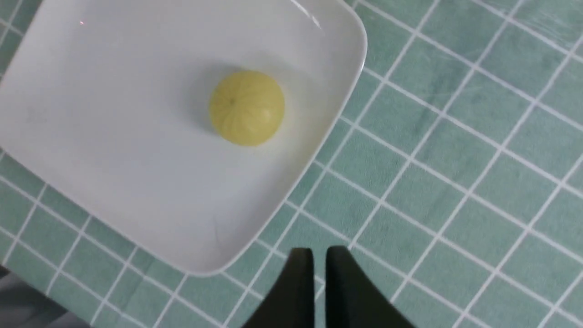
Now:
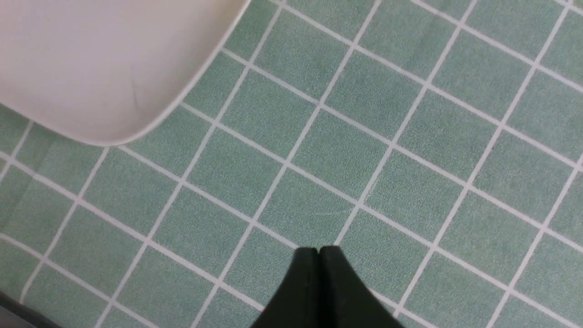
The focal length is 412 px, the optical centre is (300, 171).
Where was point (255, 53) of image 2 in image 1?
[304, 201]
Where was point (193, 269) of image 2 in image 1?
out of view
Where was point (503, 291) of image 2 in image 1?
out of view
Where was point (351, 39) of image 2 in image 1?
[379, 196]
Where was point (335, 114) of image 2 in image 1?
[363, 254]
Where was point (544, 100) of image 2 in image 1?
[533, 259]
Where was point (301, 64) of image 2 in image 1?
[339, 213]
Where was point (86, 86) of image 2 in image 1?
[181, 224]
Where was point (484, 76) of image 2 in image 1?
[485, 235]
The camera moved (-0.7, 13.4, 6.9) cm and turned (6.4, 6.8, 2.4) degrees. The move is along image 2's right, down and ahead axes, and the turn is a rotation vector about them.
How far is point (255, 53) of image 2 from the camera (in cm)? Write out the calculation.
In image 1: (304, 201)
Lens distortion: small
Corrected for the turn = (304, 201) rotated by (-6.4, -6.8, -2.4) degrees = (257, 249)
Shift in y = 249 - 53 = 196 px
Pixels from centre = 249 - 171 = 78 px
Depth = (focal length · move down - pixels from centre · move ahead) / shift = (412 · 13.4 - 78 · 6.9) / 196 = (5520.8 - 538.2) / 196 = 4982.6 / 196 = 25.4 cm
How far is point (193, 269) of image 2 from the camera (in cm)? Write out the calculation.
In image 1: out of view, so can't triangulate
Depth by eye ≈ 24.5 cm
